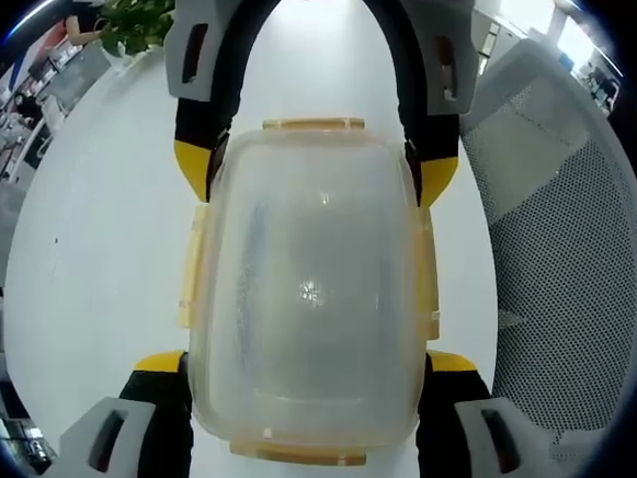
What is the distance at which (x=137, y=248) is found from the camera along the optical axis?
18.2cm

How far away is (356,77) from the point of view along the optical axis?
0.826 ft

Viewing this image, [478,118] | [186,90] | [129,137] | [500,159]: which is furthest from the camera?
[129,137]

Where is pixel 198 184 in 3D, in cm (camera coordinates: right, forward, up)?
(-6.8, 11.8, 3.1)

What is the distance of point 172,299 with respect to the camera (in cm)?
16.3

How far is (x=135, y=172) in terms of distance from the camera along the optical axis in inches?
8.56

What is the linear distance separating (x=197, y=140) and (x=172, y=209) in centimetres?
12.9

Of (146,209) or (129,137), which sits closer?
(146,209)

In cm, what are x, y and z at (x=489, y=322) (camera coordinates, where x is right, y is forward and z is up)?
(14.4, 14.6, -6.9)

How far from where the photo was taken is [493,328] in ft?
0.473

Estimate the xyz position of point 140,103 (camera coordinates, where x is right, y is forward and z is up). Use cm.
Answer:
(-33.5, 28.5, 26.2)

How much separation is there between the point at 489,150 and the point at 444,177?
0.182m

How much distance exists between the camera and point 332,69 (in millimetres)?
261

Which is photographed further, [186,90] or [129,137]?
[129,137]

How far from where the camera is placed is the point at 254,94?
0.806 ft

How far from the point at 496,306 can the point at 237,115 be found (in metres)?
0.330

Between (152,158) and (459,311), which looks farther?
(152,158)

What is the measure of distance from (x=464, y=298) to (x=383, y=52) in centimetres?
38.6

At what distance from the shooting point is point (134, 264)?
176 millimetres

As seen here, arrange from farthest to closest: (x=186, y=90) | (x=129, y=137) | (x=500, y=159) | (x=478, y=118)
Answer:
1. (x=129, y=137)
2. (x=478, y=118)
3. (x=500, y=159)
4. (x=186, y=90)

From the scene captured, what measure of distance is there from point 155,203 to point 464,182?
0.316 m

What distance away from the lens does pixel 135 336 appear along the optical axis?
15.2 cm

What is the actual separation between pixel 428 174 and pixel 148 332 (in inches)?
9.52
